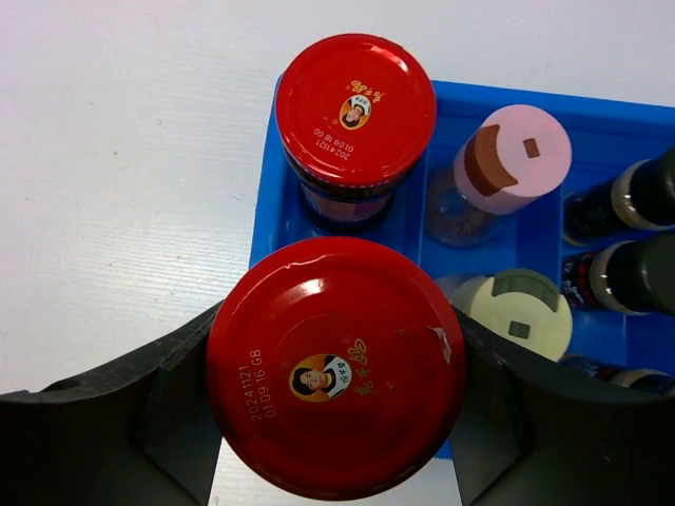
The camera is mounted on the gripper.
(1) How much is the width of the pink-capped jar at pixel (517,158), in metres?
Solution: about 0.042 m
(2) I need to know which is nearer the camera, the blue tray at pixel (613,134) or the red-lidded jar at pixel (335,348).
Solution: the red-lidded jar
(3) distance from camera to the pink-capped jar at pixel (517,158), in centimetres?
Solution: about 19.4 cm
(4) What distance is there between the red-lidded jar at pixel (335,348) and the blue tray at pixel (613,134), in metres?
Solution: about 0.240 m
